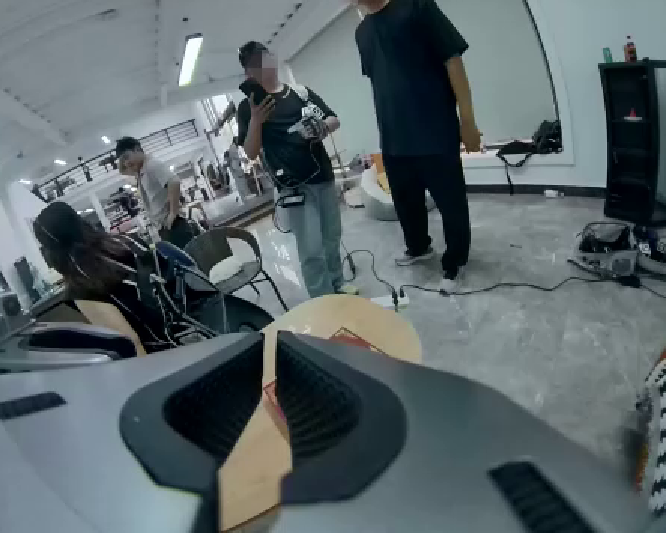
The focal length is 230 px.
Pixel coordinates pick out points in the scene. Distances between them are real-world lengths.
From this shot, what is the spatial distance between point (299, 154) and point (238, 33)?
10.101ft

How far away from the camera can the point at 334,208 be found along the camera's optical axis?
131.6 centimetres

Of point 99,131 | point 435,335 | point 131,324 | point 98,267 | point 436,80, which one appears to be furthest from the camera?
point 99,131

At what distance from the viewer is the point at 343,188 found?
3.063m

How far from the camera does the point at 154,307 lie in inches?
24.01

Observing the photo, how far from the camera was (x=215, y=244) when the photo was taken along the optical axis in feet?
4.771

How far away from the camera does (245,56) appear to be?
76.6 cm

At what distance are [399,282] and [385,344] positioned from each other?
0.950 meters

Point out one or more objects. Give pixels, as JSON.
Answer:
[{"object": "book", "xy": [358, 342]}]

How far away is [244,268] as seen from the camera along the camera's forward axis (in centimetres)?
143.3

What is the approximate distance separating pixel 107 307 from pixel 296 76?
4.291m

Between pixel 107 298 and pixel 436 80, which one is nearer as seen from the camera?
pixel 107 298

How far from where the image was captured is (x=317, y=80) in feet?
9.495

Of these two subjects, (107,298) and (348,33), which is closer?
(107,298)

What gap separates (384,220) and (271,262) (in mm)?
1257

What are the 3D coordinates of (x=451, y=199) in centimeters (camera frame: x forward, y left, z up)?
(114.0, -62.9, 32.3)

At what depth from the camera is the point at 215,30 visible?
68.80 inches

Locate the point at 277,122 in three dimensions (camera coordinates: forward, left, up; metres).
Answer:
(0.978, 0.253, 0.724)
